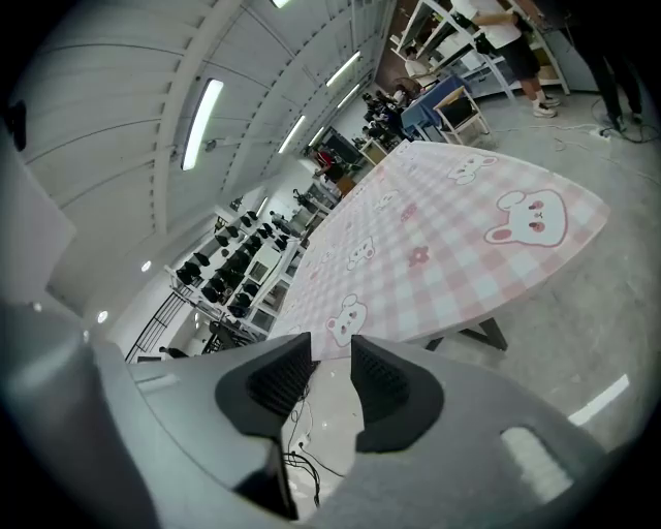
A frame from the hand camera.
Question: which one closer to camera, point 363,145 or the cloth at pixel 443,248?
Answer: cloth at pixel 443,248

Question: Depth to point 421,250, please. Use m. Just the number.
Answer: 0.195

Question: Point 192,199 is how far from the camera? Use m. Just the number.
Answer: 2.419

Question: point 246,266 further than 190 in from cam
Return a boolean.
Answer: false

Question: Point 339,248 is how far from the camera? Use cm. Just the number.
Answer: 46.0

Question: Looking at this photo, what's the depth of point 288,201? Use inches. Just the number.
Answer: 206.0

